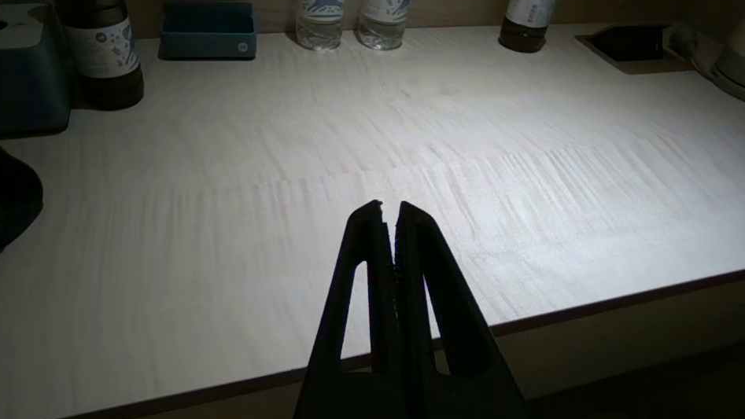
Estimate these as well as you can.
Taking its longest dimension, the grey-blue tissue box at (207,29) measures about 11.5 centimeters.
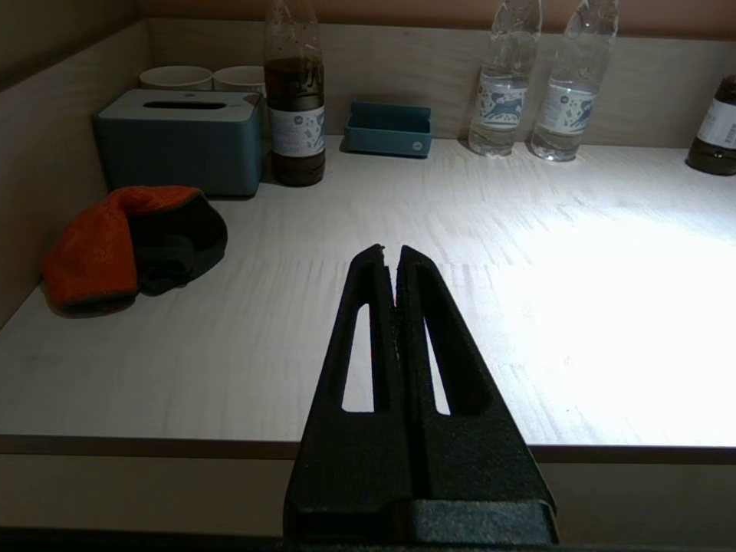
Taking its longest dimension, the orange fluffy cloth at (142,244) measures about 15.4 centimeters.
